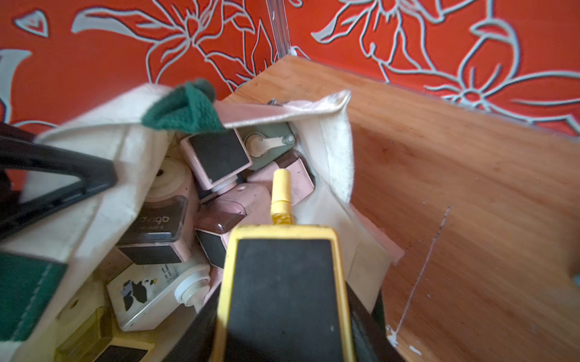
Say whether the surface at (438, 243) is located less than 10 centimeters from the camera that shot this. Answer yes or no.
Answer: no
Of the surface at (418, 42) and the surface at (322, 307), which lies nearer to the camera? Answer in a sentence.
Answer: Checking the surface at (418, 42) against the surface at (322, 307), the one with less depth is the surface at (322, 307).
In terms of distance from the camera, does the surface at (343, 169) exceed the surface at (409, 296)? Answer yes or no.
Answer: no
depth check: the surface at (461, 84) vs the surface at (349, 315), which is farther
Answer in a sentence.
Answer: Between the surface at (461, 84) and the surface at (349, 315), the object deeper in the scene is the surface at (461, 84).
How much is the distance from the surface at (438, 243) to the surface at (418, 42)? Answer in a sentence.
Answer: Measured in 3D, the distance from the surface at (438, 243) to the surface at (418, 42) is 35.0 centimeters.
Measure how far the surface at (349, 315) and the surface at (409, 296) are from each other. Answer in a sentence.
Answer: The actual distance between the surface at (349, 315) and the surface at (409, 296) is close to 21.1 centimeters.
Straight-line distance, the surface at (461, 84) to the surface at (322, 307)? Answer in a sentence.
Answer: The vector from the surface at (461, 84) to the surface at (322, 307) has a length of 48.4 centimeters.
